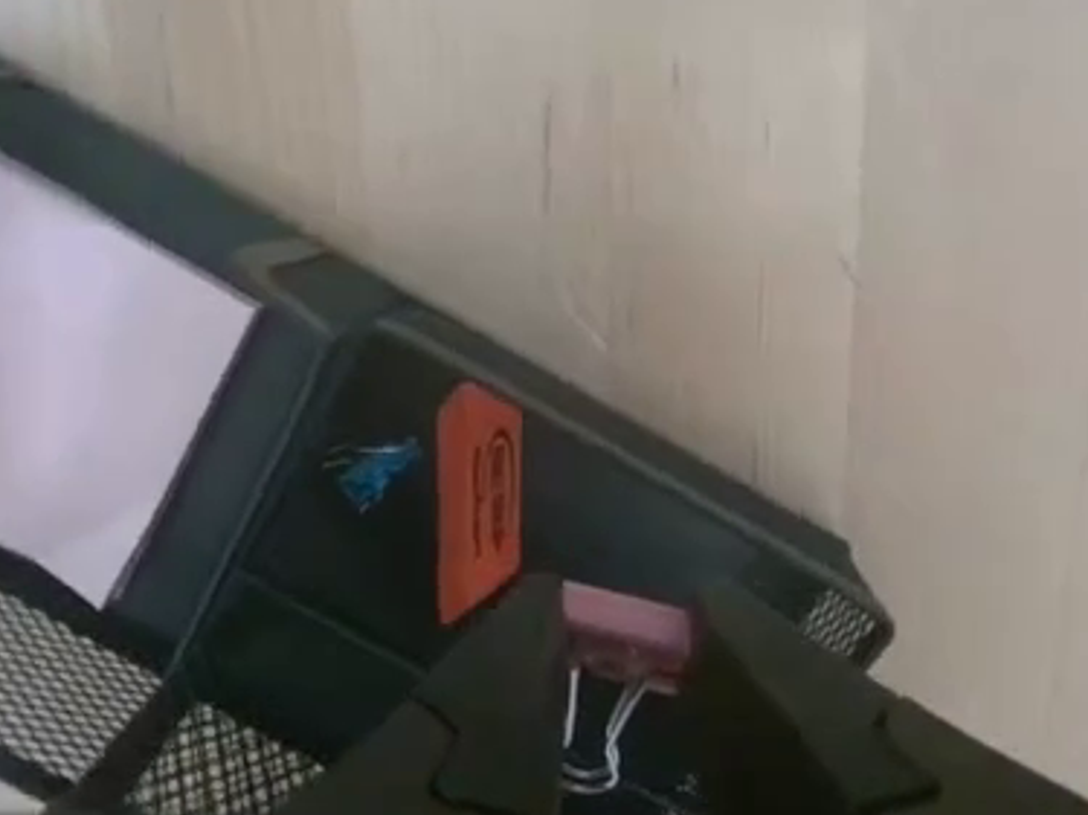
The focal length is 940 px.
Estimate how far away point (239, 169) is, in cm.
18.4
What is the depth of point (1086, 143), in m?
0.169
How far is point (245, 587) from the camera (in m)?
0.209
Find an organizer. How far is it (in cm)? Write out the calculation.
Pixel: (169, 703)
Edges: (37, 795), (328, 254)
Size in the image = √((328 - 37)² + (795 - 254)²) = 614 px
Actual size ≈ 11.6 cm
Distance = focal length × actual size / size in the image = 940 × 11.6 / 614 = 17.8 cm
